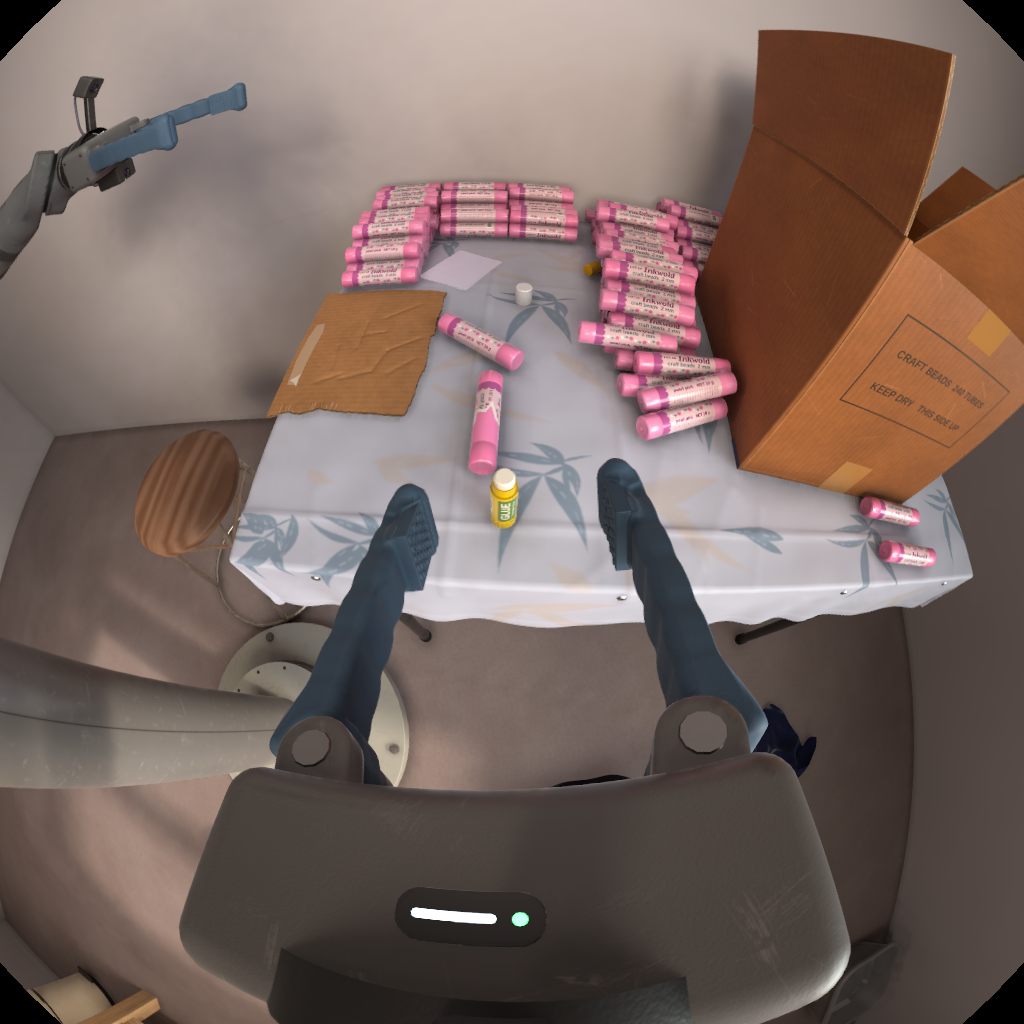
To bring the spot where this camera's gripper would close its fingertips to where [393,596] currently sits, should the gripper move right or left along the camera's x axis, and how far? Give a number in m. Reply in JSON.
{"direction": "left", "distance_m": 0.041}

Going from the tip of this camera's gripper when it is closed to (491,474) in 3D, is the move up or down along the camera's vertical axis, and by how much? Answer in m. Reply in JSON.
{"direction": "up", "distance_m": 0.033}

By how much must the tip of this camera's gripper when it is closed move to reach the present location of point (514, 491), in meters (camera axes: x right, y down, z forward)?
(0.001, -0.013, 0.137)

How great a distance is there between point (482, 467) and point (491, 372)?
0.112 m

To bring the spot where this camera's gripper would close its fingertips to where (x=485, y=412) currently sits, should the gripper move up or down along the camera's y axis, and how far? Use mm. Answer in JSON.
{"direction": "up", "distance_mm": 93}

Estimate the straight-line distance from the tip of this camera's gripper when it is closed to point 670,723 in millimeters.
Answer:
123

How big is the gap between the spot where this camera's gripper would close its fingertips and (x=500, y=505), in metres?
0.146

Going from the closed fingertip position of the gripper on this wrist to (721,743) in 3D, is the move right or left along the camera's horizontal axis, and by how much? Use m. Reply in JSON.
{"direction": "right", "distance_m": 0.036}

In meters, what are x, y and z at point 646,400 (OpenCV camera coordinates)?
(0.140, -0.116, 0.401)

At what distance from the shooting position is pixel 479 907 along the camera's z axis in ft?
0.110

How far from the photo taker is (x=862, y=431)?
0.300 m

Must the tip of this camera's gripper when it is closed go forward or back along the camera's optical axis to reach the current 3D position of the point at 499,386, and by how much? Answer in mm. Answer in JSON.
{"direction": "forward", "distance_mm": 232}

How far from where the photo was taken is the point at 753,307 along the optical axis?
36.5cm

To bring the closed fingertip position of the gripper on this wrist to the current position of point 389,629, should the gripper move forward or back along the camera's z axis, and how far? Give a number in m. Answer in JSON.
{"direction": "back", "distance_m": 0.053}

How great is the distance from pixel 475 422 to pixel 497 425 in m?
0.021

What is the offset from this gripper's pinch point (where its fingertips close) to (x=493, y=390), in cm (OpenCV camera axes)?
(-2.0, -12.0, 22.4)

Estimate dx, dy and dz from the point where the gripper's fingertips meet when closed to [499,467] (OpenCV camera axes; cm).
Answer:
(-1.3, -4.0, 21.3)

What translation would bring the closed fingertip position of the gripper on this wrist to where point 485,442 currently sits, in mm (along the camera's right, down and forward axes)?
(-25, -61, 194)

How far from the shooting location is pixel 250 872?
0.035 m

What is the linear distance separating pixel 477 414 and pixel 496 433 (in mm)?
28
